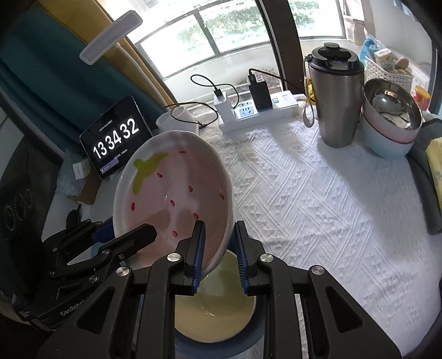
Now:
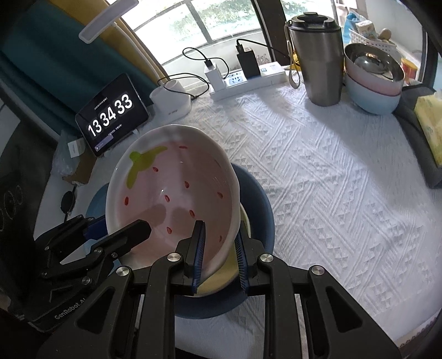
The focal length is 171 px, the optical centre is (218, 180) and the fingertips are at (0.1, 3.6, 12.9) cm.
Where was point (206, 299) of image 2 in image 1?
[208, 345]
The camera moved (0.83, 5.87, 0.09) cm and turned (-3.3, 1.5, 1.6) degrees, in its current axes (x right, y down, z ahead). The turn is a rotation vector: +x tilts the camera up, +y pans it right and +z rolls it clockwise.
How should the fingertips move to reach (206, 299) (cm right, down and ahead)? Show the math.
Same point in image 1: (208, 345)
Lens distortion: too large to triangulate
Depth ≈ 11.9 cm
Right of the camera ≈ -1.0 cm
Down from the camera ≈ 10.1 cm
Offset = (right, down, depth) - fingertips = (-1.0, 10.1, 11.9) - (0.1, 3.6, 12.9) = (-1.1, 6.5, -1.0) cm
Between the fingers? no
